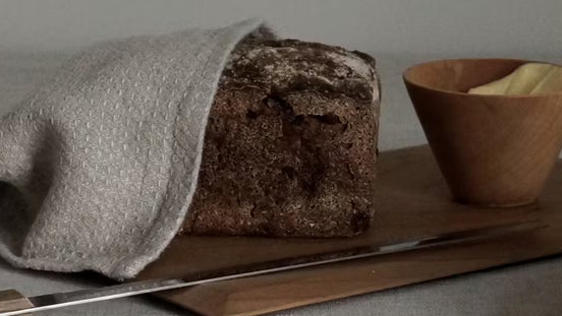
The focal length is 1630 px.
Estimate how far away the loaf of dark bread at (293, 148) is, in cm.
89.8
